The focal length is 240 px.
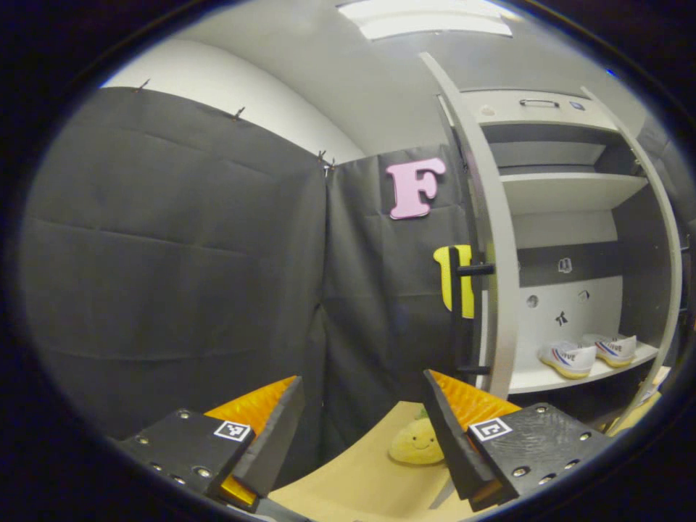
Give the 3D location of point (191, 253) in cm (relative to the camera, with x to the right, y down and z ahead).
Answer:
(-47.7, -2.8, 59.2)

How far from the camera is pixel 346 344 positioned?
1011 millimetres

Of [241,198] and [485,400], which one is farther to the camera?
[241,198]

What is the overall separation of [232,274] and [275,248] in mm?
239

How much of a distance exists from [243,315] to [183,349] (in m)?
0.262

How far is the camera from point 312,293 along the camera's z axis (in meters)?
1.055

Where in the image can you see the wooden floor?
(362, 478)

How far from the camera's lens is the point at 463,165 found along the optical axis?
1.364ft

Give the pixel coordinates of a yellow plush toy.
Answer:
(415, 440)

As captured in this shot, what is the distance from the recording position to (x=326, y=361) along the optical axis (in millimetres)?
1036

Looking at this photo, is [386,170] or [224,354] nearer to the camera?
[224,354]

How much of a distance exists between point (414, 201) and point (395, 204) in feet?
0.301

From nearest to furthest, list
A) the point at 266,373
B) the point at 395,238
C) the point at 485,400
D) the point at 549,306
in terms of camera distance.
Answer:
the point at 485,400, the point at 549,306, the point at 266,373, the point at 395,238

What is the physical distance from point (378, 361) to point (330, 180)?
3.618ft

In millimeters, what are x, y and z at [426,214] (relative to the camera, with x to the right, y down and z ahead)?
(348, -238, 971)

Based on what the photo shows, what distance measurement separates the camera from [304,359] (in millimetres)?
926

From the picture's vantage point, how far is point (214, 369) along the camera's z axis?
1.884 feet

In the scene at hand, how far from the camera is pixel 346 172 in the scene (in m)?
1.219

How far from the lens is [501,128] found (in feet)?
1.231
